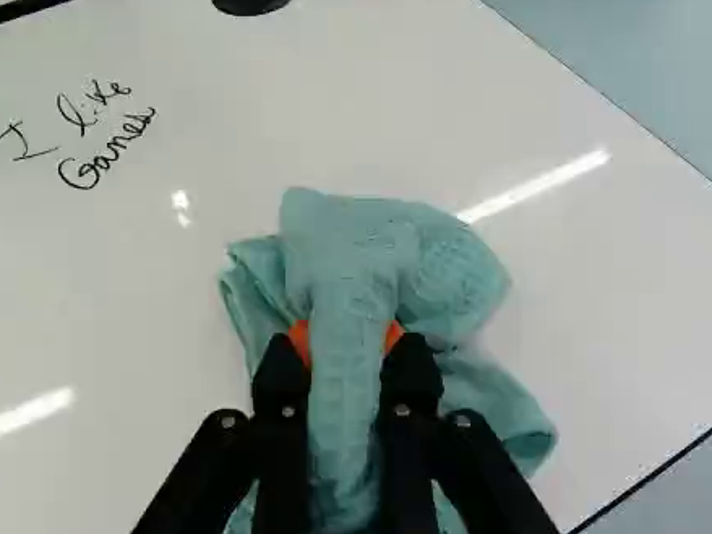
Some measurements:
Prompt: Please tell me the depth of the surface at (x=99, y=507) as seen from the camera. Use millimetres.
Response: approximately 181 millimetres

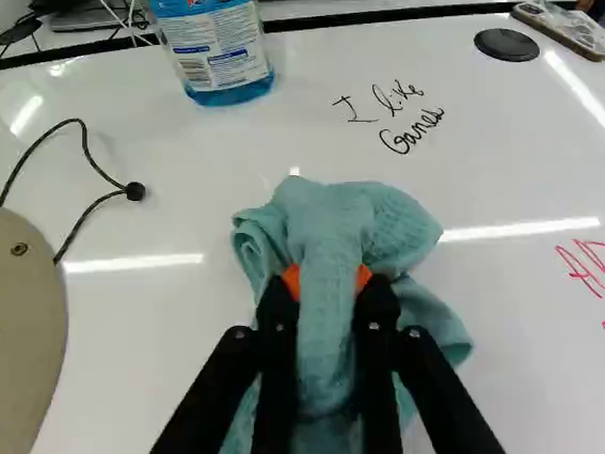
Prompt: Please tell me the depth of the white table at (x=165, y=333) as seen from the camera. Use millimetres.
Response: approximately 188 millimetres

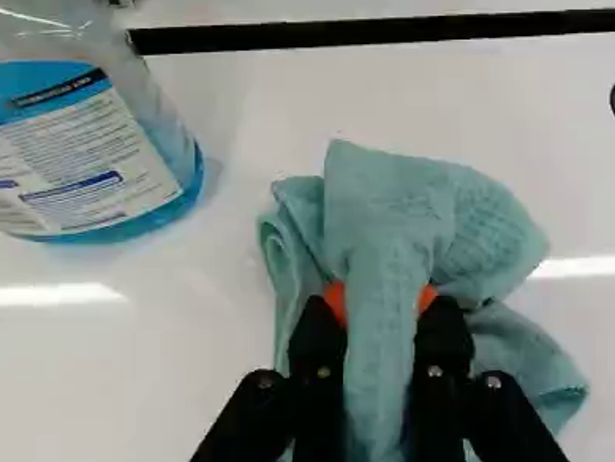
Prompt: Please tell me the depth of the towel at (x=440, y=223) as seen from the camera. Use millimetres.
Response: approximately 145 millimetres

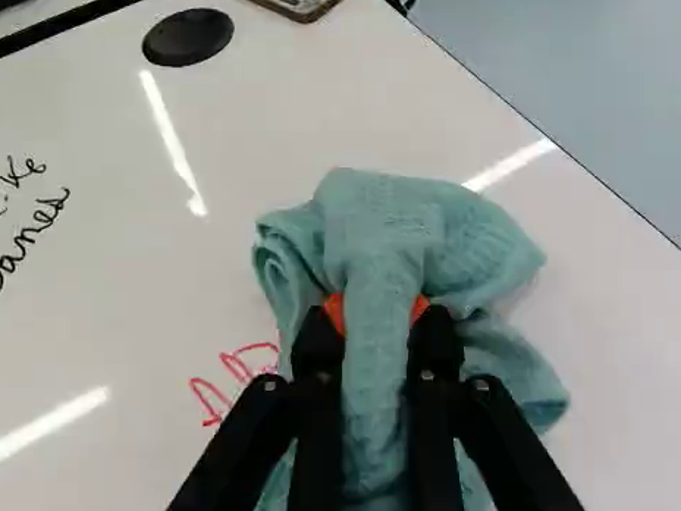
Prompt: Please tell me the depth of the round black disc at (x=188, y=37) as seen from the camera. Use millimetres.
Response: approximately 343 millimetres

